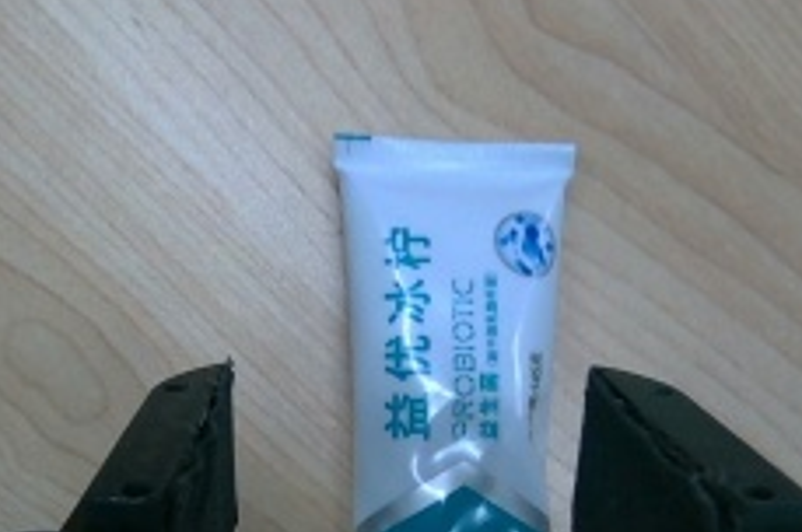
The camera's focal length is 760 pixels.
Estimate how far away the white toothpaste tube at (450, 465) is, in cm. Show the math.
True size ≈ 3.3 cm
Endpoints: (355, 465), (544, 465)
Size in the image = 544 - 355 = 189 px
Depth = focal length · true size / size in the image = 760 · 3.3 / 189 = 13.3 cm
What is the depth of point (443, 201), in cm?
13.9
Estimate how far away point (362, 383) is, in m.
0.14
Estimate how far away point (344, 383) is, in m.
0.15
